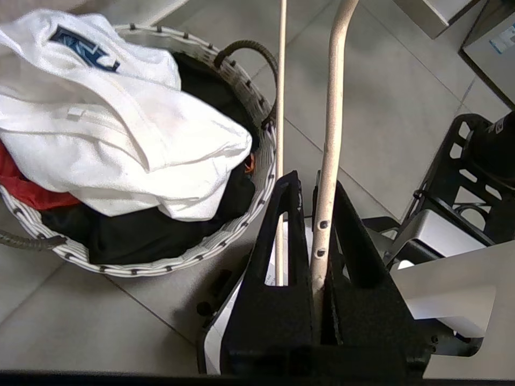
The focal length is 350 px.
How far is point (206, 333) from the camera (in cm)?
51.7
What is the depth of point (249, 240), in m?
0.846
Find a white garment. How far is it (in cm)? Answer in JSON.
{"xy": [111, 138], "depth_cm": 37.9}
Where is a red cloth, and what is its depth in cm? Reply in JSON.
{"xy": [37, 197], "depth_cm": 42.0}
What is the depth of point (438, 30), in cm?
127.9
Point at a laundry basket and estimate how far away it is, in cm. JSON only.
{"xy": [164, 38], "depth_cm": 52.2}
